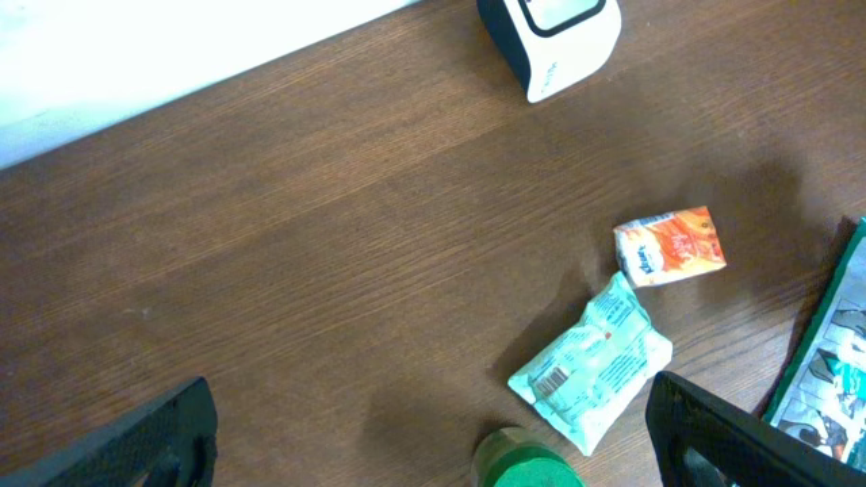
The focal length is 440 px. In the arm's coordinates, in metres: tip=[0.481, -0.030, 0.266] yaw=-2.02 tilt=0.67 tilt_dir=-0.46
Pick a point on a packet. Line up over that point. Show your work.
Packet: pixel (578, 383)
Where the gripper would land: (429, 356)
Gap right in the picture: about 0.115 m
Gap up in the picture: about -0.019 m
Picture right, in the arm's axes = (cos(yaw), sin(yaw)) = (cos(-2.02), sin(-2.02)) = (-0.434, -0.901)
Picture up, in the arm's axes = (-sin(yaw), cos(yaw)) = (0.901, -0.434)
Move = gap right * picture right + gap up * picture up = 0.115 * (-0.434, -0.901) + (-0.019) * (0.901, -0.434) = (-0.067, -0.095) m
Target = tip + move = (0.481, -0.030) + (-0.067, -0.095) = (0.414, -0.125) m
Length of the move = sqrt((-0.067)^2 + (-0.095)^2) = 0.116 m
Lined up to begin with (within 0.02 m)? 0.116 >= 0.02, so no
